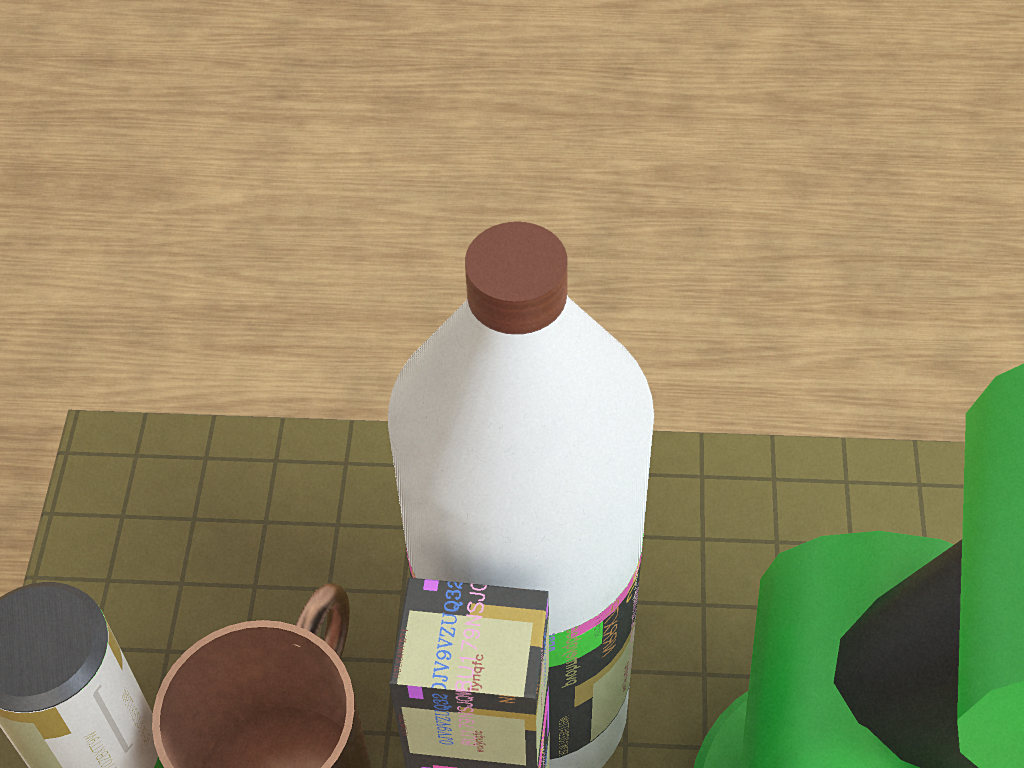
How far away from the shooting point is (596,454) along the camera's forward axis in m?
0.51

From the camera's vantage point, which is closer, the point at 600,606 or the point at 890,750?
the point at 890,750

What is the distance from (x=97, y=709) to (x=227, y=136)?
1.39 meters

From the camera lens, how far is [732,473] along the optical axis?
792 millimetres

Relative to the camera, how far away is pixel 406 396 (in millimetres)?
523

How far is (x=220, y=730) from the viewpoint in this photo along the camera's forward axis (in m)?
0.71

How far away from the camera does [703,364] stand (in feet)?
5.63

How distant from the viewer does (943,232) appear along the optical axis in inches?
71.45

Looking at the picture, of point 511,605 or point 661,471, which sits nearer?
point 511,605

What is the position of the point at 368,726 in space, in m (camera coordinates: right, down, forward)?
(-0.064, 0.153, 0.720)

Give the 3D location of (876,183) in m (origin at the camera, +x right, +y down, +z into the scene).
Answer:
(0.419, -0.230, 1.859)

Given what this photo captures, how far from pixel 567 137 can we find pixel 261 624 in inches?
52.07

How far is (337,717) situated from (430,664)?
222 millimetres

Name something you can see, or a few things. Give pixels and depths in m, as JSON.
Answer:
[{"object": "mug", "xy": [264, 696], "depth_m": 0.710}]

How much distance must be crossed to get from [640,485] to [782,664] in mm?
94

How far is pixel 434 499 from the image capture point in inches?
20.30

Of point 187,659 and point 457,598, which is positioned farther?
point 187,659

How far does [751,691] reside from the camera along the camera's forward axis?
595 mm
